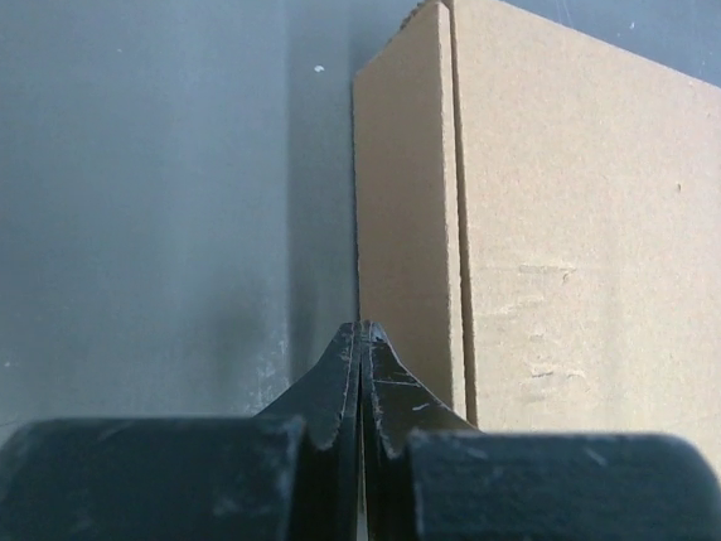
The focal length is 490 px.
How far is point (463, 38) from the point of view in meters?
0.158

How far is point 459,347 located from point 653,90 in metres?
0.153

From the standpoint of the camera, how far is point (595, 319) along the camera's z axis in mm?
177

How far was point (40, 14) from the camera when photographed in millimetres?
152

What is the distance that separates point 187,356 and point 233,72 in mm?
104

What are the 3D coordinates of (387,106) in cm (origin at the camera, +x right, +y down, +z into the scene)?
(1.0, -6.0, 18.1)

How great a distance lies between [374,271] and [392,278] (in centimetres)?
1.3

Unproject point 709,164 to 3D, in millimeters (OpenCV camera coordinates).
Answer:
(161, -49, 226)

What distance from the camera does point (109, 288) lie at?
0.511 ft

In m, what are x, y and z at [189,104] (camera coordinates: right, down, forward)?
(-0.060, -0.059, 0.173)

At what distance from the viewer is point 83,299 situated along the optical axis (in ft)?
0.499

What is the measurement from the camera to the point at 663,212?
205 mm

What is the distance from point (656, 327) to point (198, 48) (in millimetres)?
205

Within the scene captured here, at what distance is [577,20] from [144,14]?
0.801ft

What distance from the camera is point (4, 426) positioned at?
13.9cm

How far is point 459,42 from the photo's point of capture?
15.6 cm

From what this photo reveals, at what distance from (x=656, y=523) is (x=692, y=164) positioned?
0.783 ft

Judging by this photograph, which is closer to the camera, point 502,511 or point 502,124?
point 502,511

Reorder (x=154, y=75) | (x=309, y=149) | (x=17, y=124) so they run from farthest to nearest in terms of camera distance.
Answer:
(x=309, y=149)
(x=154, y=75)
(x=17, y=124)

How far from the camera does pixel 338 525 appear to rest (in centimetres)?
6.3

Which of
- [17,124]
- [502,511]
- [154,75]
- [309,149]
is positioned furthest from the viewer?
[309,149]

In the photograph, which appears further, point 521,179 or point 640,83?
point 640,83

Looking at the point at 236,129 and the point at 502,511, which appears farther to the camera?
the point at 236,129
